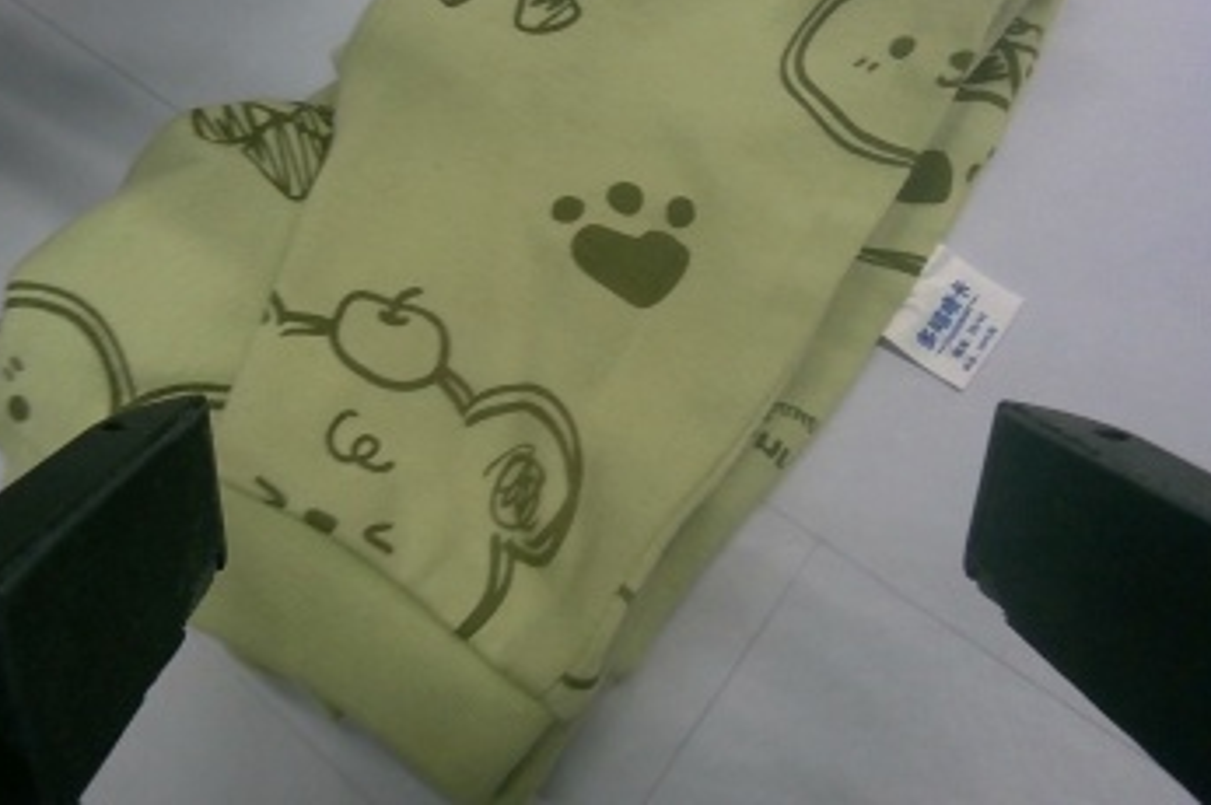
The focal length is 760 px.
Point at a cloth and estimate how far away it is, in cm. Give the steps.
Position in the image: (481, 316)
Edges: (338, 66), (813, 436)
Span in the image = √((813 − 338)² + (436 − 66)²) = 602 px
Physical span ≈ 12.6 cm
Depth = focal length × physical span / span in the image = 760 × 12.6 / 602 = 15.9 cm
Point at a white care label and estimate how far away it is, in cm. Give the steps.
Position in the image: (953, 334)
Edges: (912, 295), (992, 345)
Span in the image = √((992 − 912)² + (345 − 295)²) = 94 px
Physical span ≈ 1.9 cm
Depth = focal length × physical span / span in the image = 760 × 1.9 / 94 = 15.4 cm
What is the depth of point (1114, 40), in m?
0.178
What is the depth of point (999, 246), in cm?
16.5
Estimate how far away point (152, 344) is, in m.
0.139
